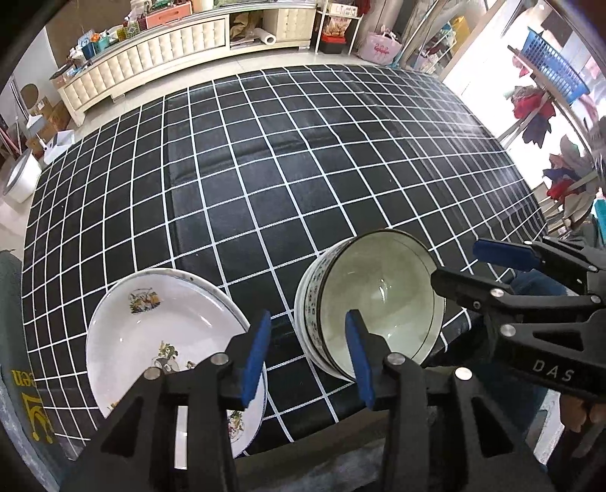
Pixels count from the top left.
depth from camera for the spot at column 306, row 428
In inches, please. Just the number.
6.9
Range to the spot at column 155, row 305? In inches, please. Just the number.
6.7
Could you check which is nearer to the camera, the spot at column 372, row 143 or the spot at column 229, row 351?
spot at column 229, row 351
